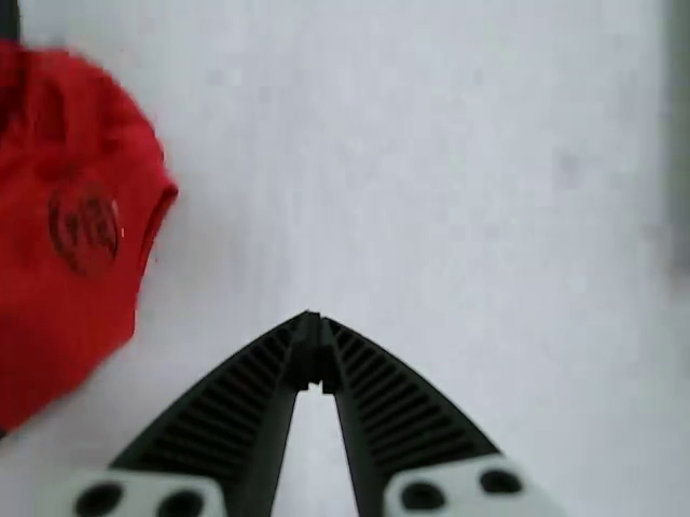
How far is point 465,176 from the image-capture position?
0.593 ft

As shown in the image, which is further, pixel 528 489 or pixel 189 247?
pixel 189 247

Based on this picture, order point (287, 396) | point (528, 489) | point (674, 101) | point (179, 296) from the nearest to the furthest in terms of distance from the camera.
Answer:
point (528, 489)
point (287, 396)
point (674, 101)
point (179, 296)

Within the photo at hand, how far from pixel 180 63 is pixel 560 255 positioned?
0.16 m

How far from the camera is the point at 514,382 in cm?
18.6

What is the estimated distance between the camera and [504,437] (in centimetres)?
18.8

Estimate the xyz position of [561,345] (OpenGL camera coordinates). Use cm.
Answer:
(8.1, -3.2, -18.2)

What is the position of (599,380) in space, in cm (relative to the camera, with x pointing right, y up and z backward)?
(9.5, -4.5, -18.2)

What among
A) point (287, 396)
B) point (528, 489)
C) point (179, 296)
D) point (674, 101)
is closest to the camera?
point (528, 489)

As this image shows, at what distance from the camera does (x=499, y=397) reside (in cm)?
18.7

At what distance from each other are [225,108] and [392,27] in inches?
2.75

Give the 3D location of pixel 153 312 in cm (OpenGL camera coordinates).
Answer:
(-7.9, -2.2, -20.2)

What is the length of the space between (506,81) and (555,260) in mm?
67

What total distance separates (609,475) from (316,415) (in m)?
0.11

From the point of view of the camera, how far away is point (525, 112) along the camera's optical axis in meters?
0.18

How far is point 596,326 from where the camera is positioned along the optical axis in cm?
18.0

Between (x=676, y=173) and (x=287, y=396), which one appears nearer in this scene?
(x=287, y=396)

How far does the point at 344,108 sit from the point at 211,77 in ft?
0.17

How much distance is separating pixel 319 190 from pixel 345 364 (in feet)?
0.31

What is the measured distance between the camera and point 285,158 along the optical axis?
18.9 cm

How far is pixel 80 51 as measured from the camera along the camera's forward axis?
195 mm

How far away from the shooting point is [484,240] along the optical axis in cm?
18.2

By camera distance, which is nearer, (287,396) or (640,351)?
(287,396)
